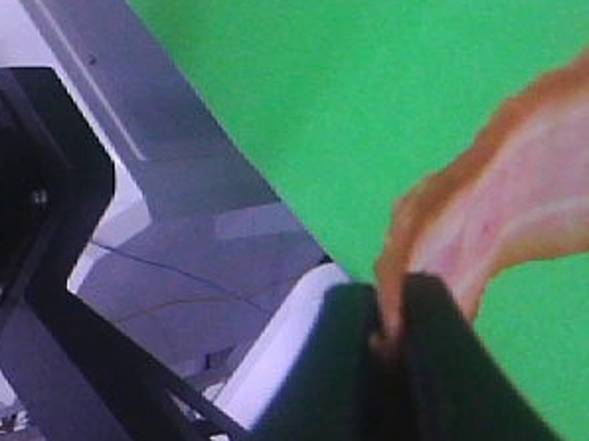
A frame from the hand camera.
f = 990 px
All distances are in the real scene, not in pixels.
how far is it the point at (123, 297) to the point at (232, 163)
0.187 metres.
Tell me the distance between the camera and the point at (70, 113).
0.531 metres.
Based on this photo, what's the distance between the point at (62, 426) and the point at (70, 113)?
0.165 metres.
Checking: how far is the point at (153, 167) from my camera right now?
1.065 metres.
